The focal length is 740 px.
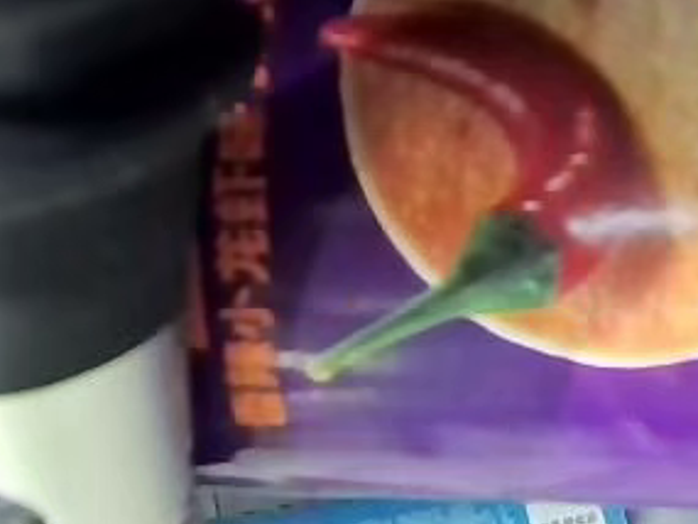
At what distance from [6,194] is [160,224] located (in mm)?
13

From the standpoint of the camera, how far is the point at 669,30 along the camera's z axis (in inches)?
2.86

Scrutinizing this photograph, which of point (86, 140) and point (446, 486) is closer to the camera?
point (86, 140)

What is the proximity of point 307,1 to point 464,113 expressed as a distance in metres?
0.020

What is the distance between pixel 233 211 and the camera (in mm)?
73

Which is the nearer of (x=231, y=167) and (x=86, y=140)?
(x=86, y=140)

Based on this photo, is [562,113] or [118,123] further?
[562,113]

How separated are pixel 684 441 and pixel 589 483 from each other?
1.1 cm

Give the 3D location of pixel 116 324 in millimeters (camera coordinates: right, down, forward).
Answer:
(-20, 5, 62)

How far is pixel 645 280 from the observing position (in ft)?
0.243

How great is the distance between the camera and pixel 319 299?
0.247 ft

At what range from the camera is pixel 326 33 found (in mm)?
74

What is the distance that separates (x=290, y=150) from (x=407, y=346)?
0.023 m

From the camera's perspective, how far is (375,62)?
73 mm

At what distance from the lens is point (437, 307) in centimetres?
7.5

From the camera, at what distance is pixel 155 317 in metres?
0.065

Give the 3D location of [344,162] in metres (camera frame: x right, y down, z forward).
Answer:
(0.000, -0.010, 0.073)

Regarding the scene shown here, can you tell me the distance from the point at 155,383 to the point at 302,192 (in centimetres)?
2.3

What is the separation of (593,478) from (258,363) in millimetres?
39

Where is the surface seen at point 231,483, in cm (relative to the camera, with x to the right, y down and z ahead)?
(-1.3, 2.5, 8.6)

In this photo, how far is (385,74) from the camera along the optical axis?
73 mm
